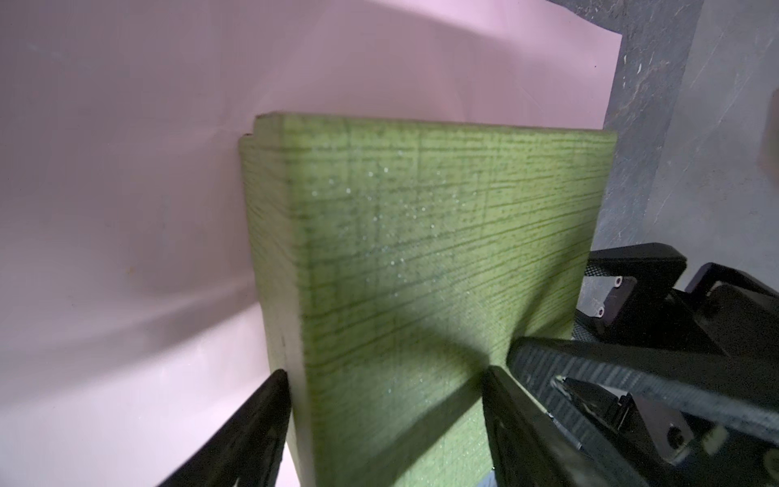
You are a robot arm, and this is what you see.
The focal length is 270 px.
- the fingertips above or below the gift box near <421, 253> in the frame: Below.
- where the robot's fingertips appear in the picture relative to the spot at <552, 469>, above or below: Above.
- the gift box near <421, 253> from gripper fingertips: 5.6 cm.
